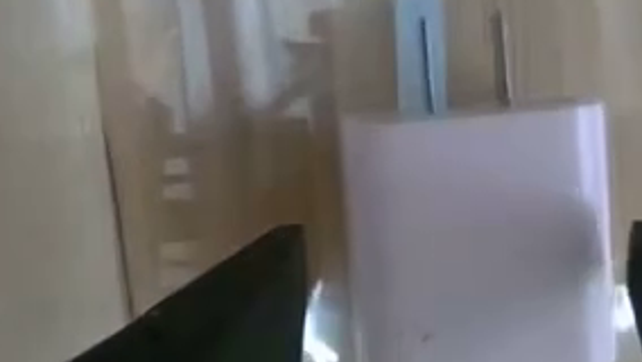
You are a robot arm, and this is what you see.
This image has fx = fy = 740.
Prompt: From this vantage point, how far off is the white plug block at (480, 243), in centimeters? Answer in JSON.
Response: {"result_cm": 11.5}

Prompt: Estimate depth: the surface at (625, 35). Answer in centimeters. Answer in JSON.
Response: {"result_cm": 13.4}

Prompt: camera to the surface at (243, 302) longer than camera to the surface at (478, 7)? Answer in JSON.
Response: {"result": false}

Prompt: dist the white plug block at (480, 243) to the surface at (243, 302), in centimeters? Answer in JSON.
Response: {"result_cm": 4.9}

